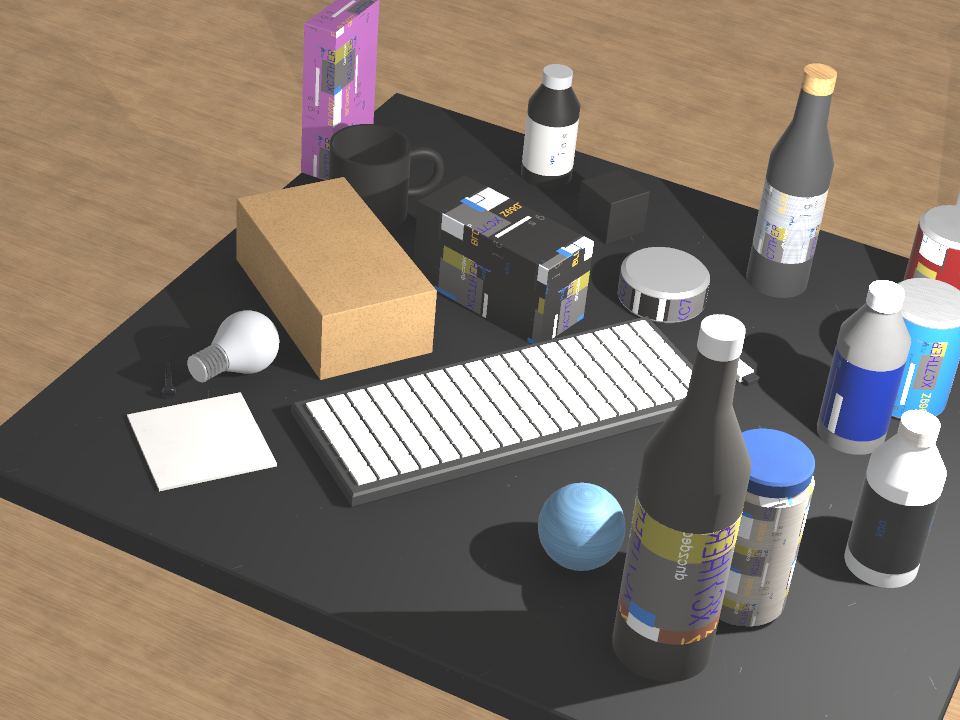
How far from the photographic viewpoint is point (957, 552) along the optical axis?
152.7cm

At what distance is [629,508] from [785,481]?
21.5cm

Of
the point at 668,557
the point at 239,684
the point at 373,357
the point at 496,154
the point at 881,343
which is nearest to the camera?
the point at 668,557

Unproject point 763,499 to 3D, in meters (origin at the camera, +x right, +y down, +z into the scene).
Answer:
(0.207, 0.102, 1.359)

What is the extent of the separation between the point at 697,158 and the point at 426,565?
1.997 metres

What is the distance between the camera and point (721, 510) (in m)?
1.288

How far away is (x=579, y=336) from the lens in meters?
1.697

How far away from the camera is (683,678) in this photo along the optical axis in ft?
4.554

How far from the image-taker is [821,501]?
5.135 ft

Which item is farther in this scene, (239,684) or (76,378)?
(239,684)

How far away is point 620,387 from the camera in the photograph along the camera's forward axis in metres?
1.641

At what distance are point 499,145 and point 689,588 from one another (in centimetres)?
77.9

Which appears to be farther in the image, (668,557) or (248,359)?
(248,359)

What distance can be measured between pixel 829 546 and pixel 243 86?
213.9 cm

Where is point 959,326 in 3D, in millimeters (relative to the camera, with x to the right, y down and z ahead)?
(413, -29, 1601)

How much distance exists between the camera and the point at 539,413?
1603 millimetres

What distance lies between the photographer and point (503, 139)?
6.561 feet

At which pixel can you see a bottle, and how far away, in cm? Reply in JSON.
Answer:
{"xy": [795, 192], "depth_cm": 172.9}
